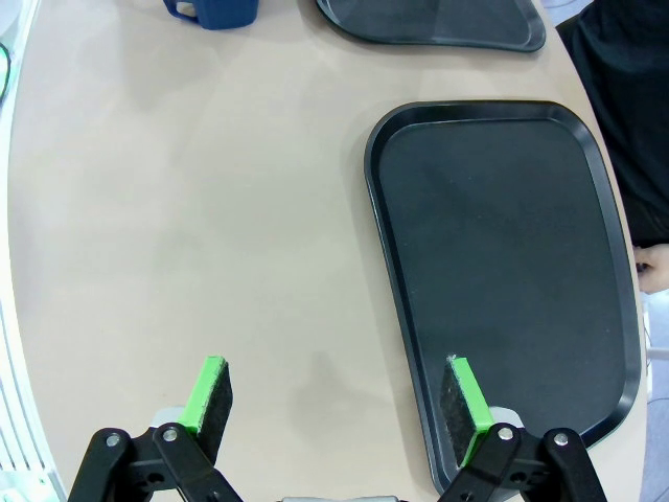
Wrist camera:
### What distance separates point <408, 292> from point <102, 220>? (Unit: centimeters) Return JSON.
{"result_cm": 23.6}

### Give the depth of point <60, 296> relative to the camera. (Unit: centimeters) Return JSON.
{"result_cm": 23.2}

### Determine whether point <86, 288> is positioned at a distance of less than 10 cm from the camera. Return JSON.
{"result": false}

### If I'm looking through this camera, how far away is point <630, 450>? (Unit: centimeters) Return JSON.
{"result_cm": 30.4}

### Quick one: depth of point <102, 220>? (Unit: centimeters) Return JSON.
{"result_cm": 24.4}

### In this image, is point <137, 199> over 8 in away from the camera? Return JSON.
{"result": true}

